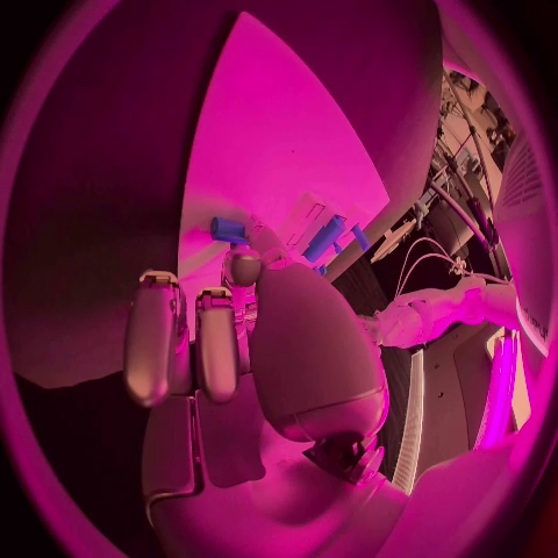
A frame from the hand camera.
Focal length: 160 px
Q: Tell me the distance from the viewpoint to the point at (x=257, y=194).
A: ~0.114 metres
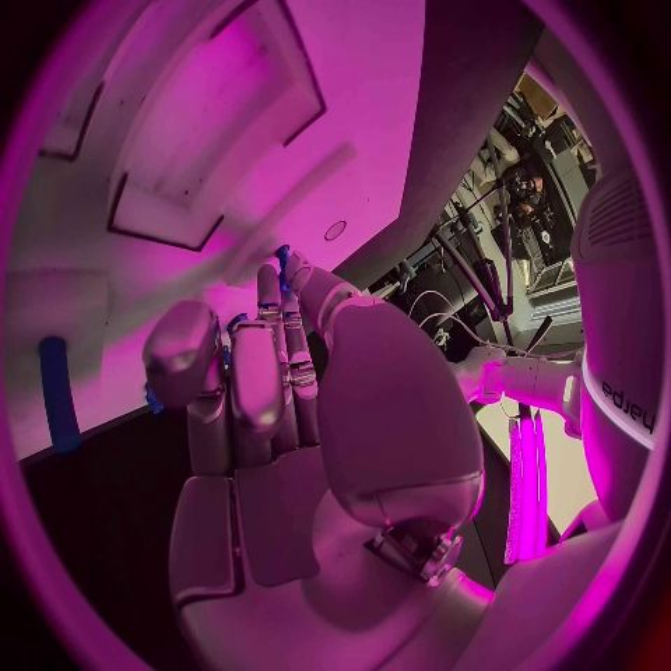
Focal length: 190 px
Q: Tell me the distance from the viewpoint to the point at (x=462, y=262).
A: ~0.500 metres
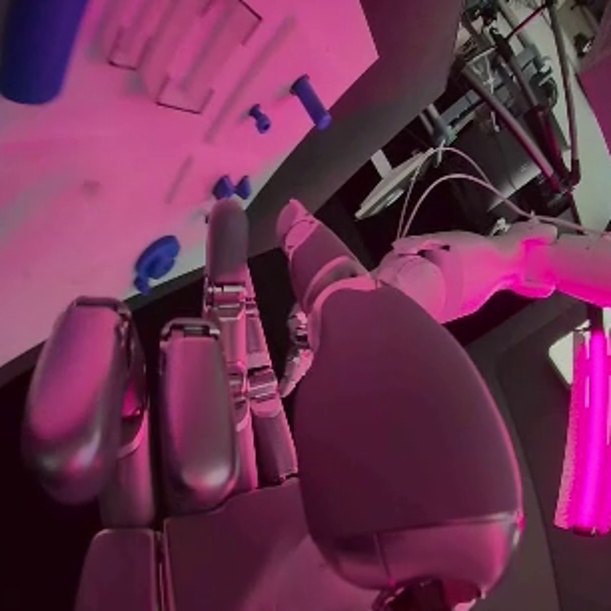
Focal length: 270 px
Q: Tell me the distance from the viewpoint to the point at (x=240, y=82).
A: ~0.184 metres
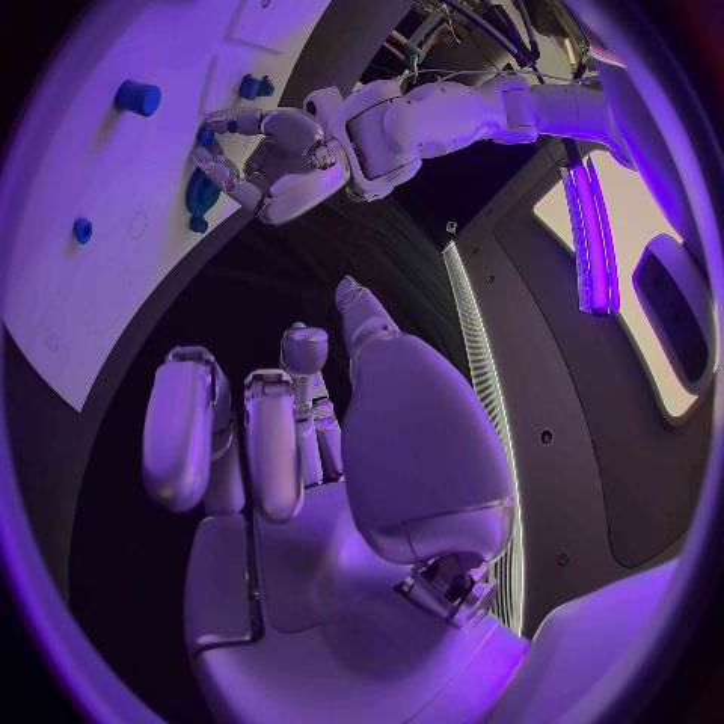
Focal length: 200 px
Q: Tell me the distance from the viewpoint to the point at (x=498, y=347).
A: ~1.556 metres
